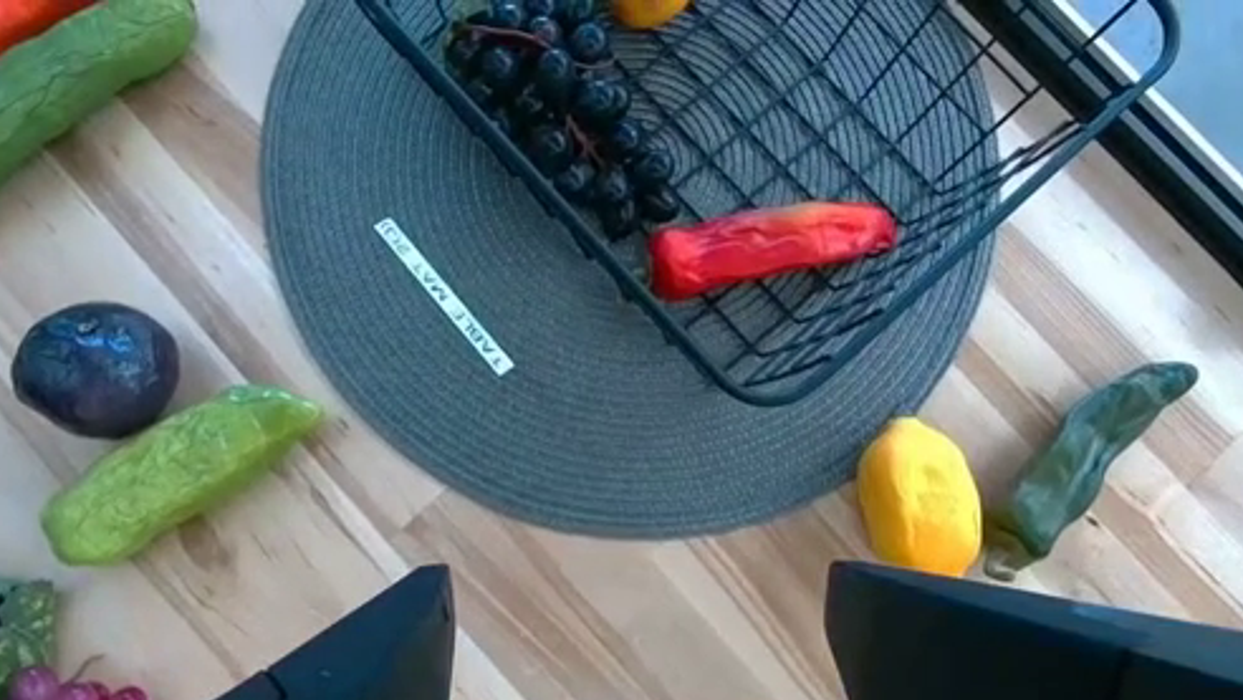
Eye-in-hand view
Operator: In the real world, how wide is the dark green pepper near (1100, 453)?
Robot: around 3.0 cm
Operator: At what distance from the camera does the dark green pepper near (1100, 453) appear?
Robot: around 37.5 cm
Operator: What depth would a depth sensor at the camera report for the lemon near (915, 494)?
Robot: around 35.4 cm
